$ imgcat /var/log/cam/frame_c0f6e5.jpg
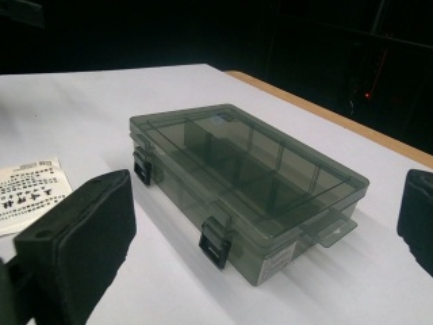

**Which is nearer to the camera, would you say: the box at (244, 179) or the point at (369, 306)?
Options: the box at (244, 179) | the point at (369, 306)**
the point at (369, 306)

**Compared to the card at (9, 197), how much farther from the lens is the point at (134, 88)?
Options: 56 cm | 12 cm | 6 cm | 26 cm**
26 cm

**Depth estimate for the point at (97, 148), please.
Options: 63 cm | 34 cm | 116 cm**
34 cm

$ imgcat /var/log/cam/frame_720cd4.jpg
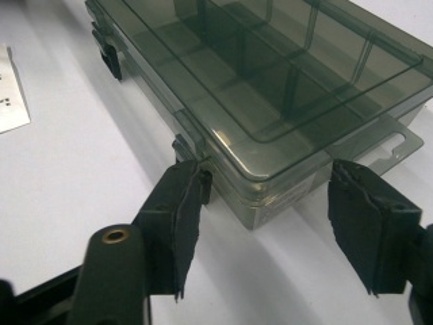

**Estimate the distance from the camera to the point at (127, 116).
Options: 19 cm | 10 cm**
19 cm

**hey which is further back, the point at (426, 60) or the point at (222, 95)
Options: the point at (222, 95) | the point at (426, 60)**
the point at (222, 95)

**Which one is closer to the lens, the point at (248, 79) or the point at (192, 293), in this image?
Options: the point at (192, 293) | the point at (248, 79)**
the point at (192, 293)

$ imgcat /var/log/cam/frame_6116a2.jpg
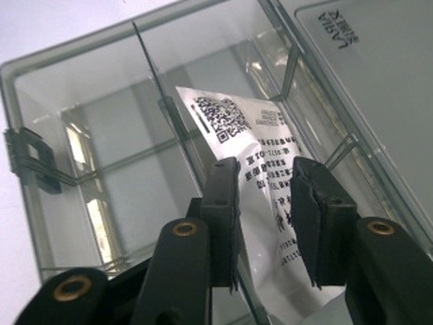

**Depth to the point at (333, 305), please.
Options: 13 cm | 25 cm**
13 cm

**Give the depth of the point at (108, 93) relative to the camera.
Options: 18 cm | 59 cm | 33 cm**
18 cm

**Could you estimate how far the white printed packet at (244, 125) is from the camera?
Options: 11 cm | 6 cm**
11 cm

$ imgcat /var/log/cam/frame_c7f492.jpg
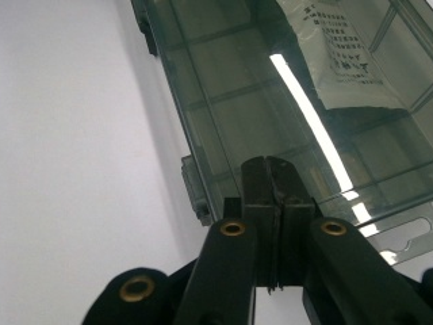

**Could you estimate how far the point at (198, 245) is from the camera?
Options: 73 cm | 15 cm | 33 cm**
15 cm

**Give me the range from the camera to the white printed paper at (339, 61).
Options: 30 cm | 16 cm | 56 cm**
16 cm

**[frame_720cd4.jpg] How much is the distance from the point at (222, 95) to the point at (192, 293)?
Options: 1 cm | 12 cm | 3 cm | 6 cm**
12 cm

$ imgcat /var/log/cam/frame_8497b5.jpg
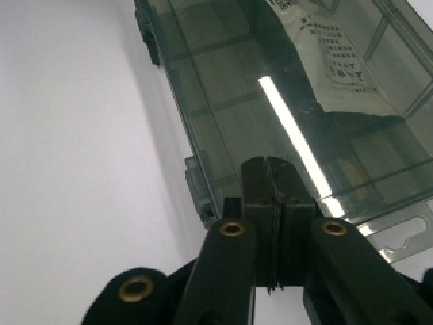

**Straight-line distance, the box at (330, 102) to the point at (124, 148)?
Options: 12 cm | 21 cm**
12 cm

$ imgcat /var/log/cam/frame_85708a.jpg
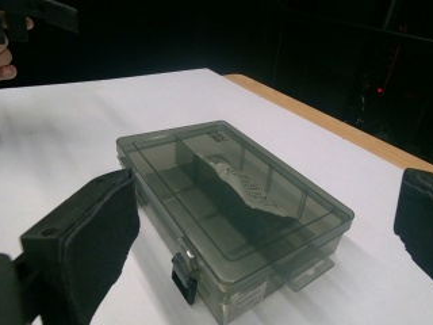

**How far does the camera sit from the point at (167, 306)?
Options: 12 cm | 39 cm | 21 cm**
21 cm

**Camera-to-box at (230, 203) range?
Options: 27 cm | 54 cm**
27 cm

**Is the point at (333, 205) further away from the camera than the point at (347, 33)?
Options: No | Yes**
No

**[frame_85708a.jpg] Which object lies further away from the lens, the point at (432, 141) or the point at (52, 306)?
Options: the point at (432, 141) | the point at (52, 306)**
the point at (432, 141)

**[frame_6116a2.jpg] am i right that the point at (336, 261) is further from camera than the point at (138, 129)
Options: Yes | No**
No

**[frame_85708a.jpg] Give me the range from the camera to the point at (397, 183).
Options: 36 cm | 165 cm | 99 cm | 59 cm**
36 cm

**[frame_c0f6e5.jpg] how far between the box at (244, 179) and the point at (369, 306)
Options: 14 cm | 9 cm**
14 cm

